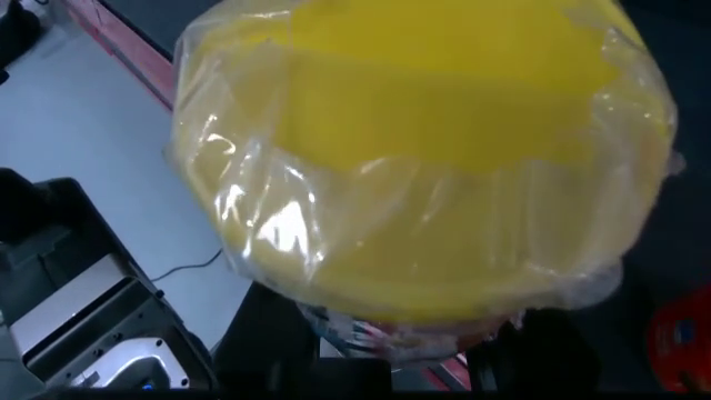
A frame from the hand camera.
What's the depth to pixel (164, 251)? Answer in feet.
approximately 4.5 feet
Estimate how far from the lens pixel (108, 120) is. Answer in feet.
approximately 5.8 feet
How far is pixel (217, 270) from where the picture was taken? Answer in feet.
approximately 4.2 feet
What's the distance from my viewpoint to pixel (154, 170)? Answer in feet.
approximately 5.0 feet
Estimate how far pixel (22, 85) lies from pixel (154, 170) in the physical scene. Answer in feet.
approximately 4.3 feet
